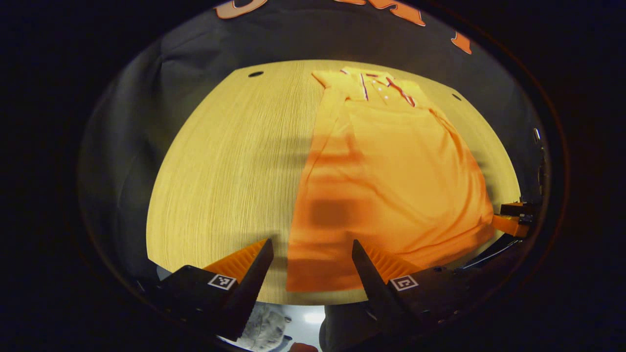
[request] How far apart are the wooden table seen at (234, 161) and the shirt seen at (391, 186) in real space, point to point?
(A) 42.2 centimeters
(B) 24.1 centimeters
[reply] (B)
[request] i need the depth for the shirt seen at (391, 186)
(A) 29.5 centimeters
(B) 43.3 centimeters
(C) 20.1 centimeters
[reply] (C)
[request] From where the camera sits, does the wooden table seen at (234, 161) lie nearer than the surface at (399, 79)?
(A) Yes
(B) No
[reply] (A)
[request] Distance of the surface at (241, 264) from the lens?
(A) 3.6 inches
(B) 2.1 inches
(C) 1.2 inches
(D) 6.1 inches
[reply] (A)
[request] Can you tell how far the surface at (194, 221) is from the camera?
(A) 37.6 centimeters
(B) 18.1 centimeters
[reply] (B)
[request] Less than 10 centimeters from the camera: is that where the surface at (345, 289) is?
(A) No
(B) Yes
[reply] (A)
